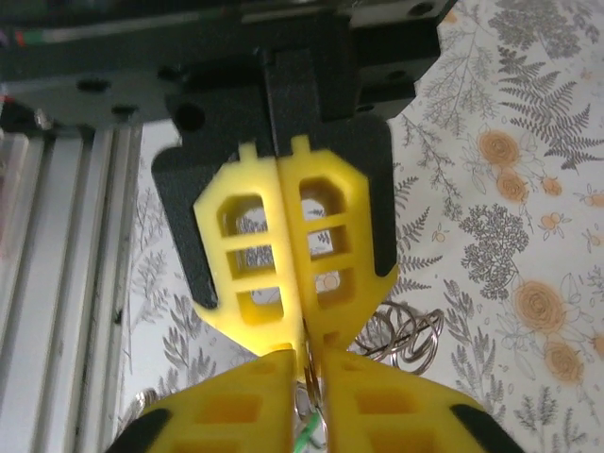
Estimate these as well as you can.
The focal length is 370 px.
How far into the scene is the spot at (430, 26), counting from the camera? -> About 98 mm.
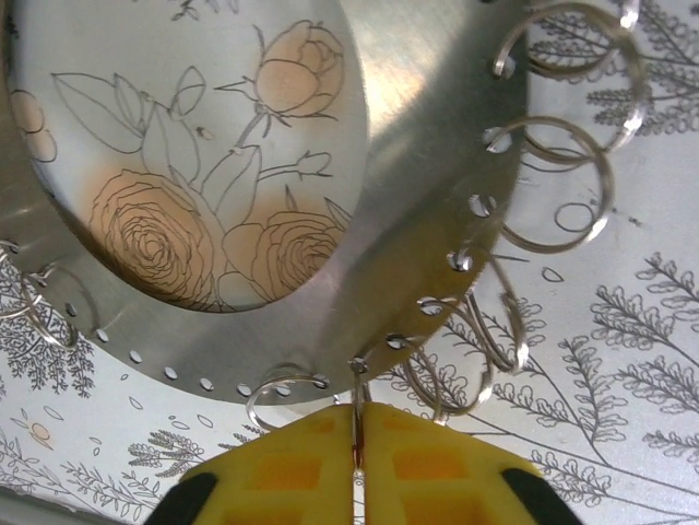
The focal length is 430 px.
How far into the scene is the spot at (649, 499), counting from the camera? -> About 92 mm.
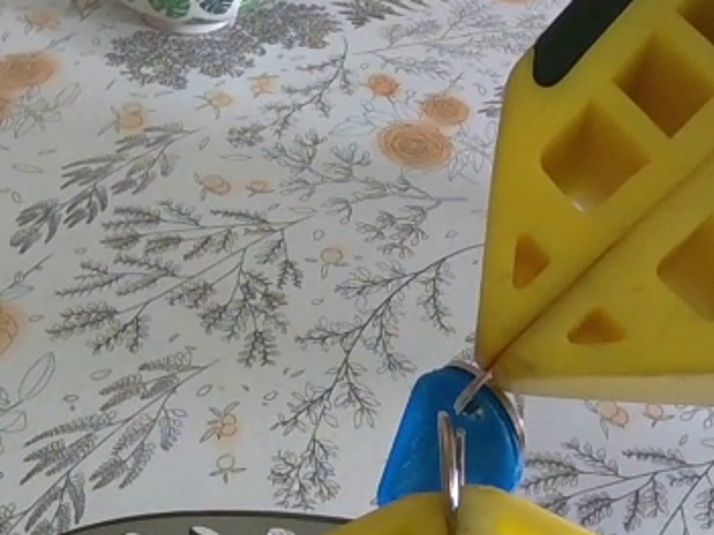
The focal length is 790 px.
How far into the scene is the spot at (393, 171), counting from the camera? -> About 398 mm.
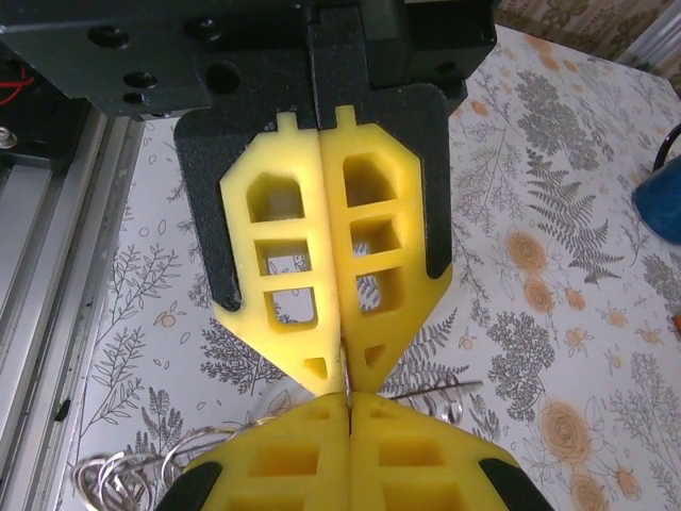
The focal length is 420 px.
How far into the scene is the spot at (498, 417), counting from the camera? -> About 282 mm.
